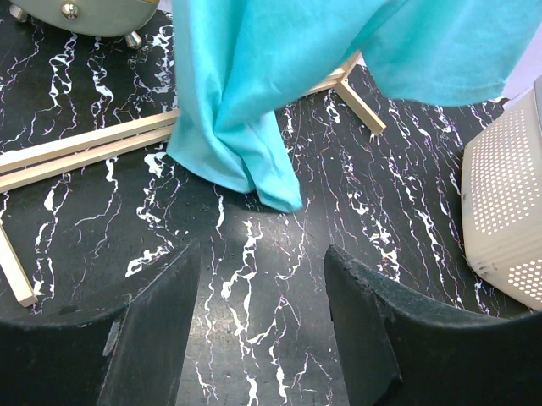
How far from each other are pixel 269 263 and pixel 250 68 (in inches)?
9.23

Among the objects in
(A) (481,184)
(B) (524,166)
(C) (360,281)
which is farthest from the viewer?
(A) (481,184)

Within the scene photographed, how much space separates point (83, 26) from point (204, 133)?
0.951ft

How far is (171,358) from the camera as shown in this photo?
10.6cm

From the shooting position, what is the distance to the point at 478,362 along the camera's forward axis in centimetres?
4.6

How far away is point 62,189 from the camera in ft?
1.256

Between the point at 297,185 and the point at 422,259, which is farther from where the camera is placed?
the point at 422,259

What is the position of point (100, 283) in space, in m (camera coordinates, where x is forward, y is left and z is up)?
(0.348, 0.174, -0.083)

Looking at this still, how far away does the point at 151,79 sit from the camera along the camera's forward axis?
51.1 centimetres

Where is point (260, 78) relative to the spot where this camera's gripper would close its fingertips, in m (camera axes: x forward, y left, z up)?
(0.157, 0.002, 0.137)

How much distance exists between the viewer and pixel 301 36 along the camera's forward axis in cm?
27.3

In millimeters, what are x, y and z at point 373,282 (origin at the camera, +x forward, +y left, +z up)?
(95, -31, -22)

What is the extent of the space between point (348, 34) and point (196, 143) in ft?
0.693

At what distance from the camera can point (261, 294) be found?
40.1cm

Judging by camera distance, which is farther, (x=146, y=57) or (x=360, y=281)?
(x=146, y=57)

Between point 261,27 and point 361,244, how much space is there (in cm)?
32.8

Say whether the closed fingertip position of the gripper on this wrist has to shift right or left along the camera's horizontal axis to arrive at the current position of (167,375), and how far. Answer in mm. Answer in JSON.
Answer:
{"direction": "left", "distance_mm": 28}

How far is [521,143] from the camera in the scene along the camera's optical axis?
0.520 metres

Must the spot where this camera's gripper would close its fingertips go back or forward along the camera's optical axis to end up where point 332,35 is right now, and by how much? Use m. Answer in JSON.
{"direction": "forward", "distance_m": 0.116}

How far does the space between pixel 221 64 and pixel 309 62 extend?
93 millimetres

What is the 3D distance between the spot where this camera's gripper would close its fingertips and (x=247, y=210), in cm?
30.5

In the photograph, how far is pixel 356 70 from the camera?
0.720 meters

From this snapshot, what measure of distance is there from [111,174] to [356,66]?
1.875 feet

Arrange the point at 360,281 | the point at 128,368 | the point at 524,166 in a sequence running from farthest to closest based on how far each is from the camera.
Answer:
1. the point at 524,166
2. the point at 360,281
3. the point at 128,368

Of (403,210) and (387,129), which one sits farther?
(387,129)

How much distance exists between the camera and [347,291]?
106 mm

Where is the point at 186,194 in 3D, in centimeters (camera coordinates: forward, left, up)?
(43.4, 10.2, 1.5)
